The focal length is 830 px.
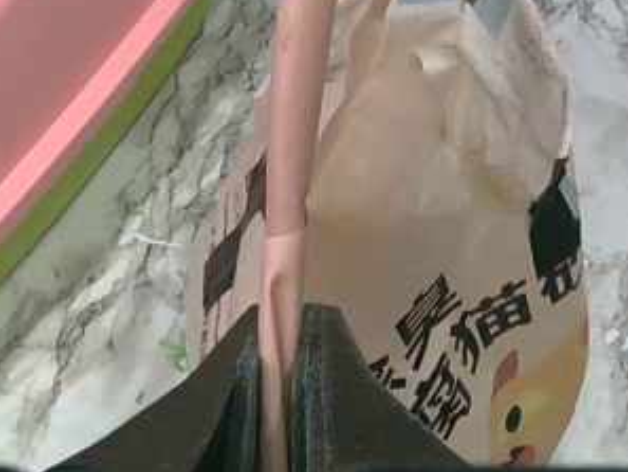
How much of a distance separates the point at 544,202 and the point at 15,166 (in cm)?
23.1

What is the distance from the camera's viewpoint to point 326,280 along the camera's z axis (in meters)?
0.173

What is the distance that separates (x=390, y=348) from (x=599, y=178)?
0.879 ft

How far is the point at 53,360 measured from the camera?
0.402 meters

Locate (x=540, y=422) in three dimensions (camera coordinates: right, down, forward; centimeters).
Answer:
(7.9, 6.5, 28.8)

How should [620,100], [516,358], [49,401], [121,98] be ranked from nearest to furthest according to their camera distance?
[516,358] → [121,98] → [49,401] → [620,100]

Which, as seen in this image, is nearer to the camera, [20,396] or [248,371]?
[248,371]

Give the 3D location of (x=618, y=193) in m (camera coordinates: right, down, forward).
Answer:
(0.156, -0.022, 0.421)

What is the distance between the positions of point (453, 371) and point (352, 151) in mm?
84

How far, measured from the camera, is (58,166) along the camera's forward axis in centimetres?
35.4

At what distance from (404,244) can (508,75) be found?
5.0 centimetres

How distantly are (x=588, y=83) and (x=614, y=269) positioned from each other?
107 mm

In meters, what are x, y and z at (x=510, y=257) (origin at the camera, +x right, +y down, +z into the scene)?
(0.050, 0.005, 0.212)

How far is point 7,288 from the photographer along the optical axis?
1.371 ft

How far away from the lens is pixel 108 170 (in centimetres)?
44.0

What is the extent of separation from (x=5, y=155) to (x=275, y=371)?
26.2cm

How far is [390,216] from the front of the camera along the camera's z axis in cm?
17.7

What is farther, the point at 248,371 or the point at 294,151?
the point at 294,151

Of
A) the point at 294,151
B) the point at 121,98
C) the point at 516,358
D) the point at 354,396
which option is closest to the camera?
the point at 354,396

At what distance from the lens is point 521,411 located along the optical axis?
0.895 ft

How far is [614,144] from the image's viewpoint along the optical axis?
1.418 feet

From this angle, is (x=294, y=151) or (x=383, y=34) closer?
(x=294, y=151)

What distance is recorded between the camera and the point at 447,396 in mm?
225
